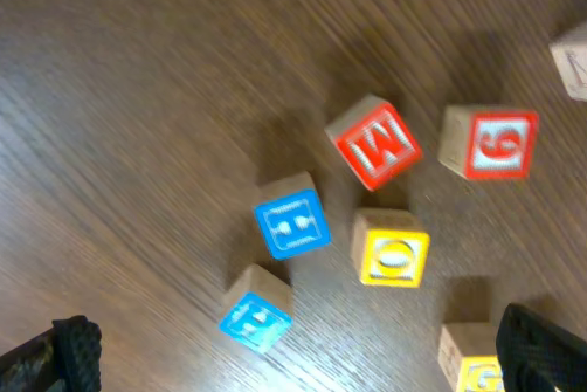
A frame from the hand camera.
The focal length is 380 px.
Operator question: is the cube at (488,142) to the gripper's left in this view? Yes or no?
=> no
Should the end effector go left or right so it's aligned with the yellow block at (394,259)? Use a full sentence.
=> With the gripper as reference, the yellow block at (394,259) sits to the right.
Compute the distance from the fingertips to the blue block at (290,217). Report lengths in metres. Use a full sentence.
=> Measured at the fingertips, my distance to the blue block at (290,217) is 0.089 m.
Along the viewing direction, how far away is the cube at (488,142)? Report lengths in metres. Tell me briefly.
=> The camera depth at the cube at (488,142) is 0.169 m.
What's the camera depth reading for the yellow block at (394,259)? Report lengths in metres. Use a full sentence.
=> The yellow block at (394,259) has a depth from the camera of 0.189 m.
